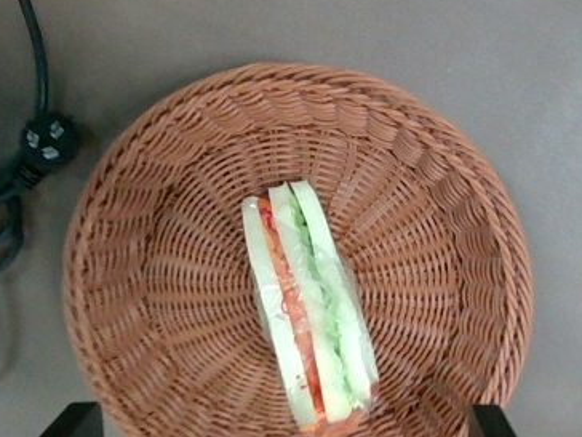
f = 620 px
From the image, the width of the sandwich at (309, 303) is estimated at 5 cm.
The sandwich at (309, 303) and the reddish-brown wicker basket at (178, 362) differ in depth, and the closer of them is the sandwich.
